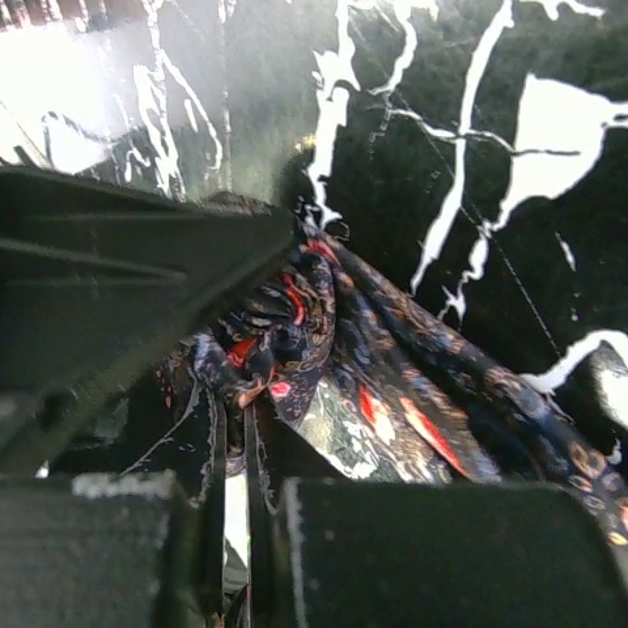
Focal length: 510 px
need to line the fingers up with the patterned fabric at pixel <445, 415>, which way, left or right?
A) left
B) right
B
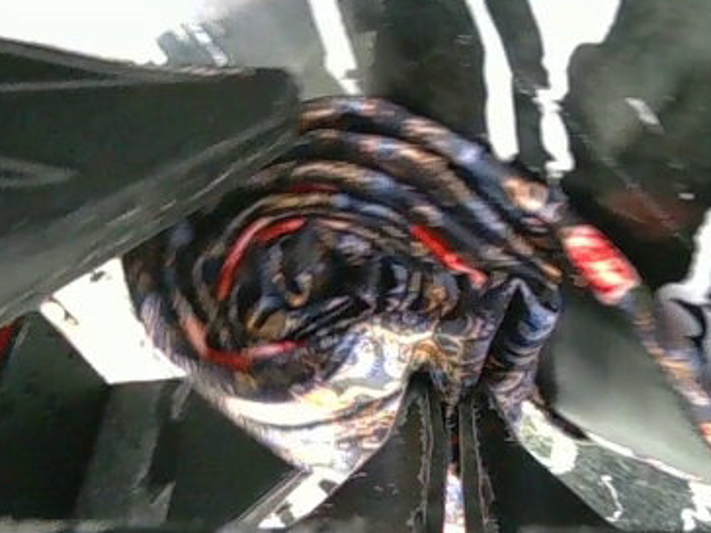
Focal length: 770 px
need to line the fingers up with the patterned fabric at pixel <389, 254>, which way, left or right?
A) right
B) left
B
